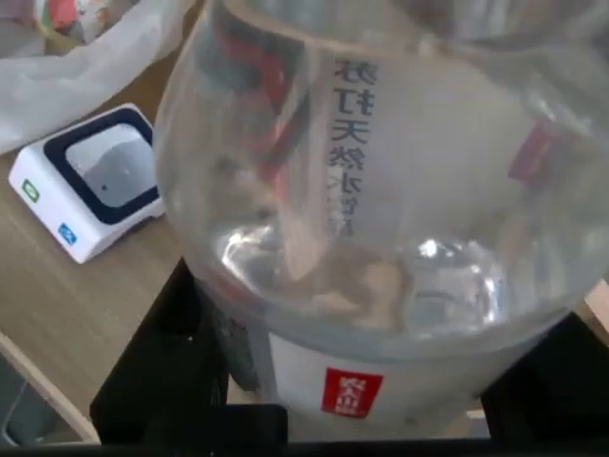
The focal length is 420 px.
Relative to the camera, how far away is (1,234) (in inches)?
13.23

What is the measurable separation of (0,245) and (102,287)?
0.278 ft

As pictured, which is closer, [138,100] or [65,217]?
[65,217]

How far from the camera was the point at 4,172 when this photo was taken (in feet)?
1.151

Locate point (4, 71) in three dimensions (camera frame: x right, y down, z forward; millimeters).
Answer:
(-222, -116, 301)

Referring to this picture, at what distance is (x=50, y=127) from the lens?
0.327 metres

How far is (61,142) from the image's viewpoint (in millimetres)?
331

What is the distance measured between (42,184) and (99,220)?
53 millimetres

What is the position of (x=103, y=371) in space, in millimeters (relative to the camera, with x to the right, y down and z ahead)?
(-169, 120, 346)

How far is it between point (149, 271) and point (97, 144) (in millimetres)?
127

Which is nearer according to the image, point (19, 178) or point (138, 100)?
point (19, 178)

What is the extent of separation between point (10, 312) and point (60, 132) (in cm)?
14.8

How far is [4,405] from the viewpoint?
2.671 feet

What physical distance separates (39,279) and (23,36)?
9.61 inches

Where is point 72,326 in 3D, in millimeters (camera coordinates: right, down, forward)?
(-193, 82, 344)

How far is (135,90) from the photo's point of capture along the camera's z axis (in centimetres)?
45.9

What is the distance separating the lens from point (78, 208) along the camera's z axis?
1.058 feet

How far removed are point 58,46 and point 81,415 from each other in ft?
1.161

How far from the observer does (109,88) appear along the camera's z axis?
1.188 feet

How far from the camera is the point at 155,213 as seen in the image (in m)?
0.372
